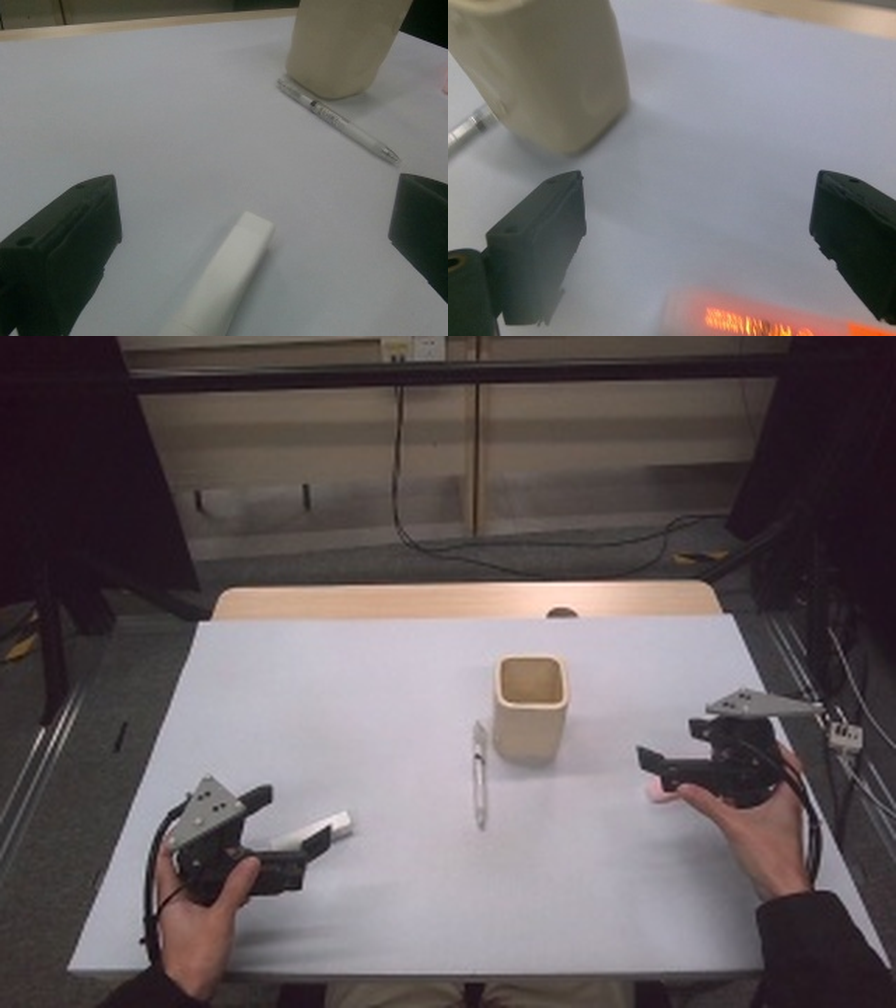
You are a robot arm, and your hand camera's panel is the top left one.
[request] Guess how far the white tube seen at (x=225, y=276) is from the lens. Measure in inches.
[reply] 5.4 inches
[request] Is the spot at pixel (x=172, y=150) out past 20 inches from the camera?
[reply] no
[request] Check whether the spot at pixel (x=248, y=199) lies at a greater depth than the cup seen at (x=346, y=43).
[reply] no
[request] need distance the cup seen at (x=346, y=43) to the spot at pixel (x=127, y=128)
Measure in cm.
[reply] 20.8 centimetres
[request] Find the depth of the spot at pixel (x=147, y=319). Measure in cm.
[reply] 14.2 centimetres
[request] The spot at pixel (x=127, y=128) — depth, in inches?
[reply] 9.7 inches
